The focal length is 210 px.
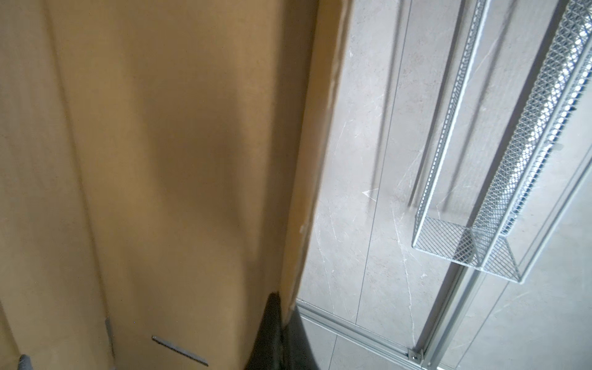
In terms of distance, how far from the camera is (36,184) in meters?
0.124

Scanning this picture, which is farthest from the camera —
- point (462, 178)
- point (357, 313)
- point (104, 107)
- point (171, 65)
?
point (357, 313)

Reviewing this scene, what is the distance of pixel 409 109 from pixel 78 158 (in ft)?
1.421

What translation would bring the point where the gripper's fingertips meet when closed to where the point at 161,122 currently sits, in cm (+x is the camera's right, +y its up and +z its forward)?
(-6.3, 8.2, 1.7)

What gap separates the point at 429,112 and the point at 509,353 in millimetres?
534

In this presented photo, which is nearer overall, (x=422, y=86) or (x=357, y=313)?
(x=422, y=86)

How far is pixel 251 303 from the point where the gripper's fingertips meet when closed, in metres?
0.045

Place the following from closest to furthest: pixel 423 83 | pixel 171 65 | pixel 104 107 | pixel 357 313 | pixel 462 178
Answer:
pixel 171 65 → pixel 104 107 → pixel 423 83 → pixel 462 178 → pixel 357 313

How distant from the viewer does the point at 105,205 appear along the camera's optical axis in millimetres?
144

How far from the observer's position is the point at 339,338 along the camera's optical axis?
64.2 centimetres

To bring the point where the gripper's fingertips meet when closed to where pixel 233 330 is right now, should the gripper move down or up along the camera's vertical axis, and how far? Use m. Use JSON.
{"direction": "down", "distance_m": 0.043}

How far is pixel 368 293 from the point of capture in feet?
1.870

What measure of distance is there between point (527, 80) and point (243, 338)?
45.8 centimetres

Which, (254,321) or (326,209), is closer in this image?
(254,321)

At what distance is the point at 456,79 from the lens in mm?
302

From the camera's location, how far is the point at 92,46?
0.114m

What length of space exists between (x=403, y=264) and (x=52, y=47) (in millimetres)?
606

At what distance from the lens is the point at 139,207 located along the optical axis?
13.4 centimetres

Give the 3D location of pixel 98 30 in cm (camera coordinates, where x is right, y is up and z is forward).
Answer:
(-9.8, 7.7, 11.1)

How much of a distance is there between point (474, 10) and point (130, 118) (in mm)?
430

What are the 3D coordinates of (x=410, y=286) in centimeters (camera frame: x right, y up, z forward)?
(30.9, -22.9, 50.2)

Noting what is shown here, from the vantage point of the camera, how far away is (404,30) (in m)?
0.323

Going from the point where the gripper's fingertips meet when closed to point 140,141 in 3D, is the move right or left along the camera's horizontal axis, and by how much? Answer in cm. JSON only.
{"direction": "left", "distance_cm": 8.1}

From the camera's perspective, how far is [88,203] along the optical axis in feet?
0.489

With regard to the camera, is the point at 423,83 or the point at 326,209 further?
the point at 326,209

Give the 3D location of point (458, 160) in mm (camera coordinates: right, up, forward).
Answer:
(304, 41, 359)

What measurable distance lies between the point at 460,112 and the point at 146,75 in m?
0.423
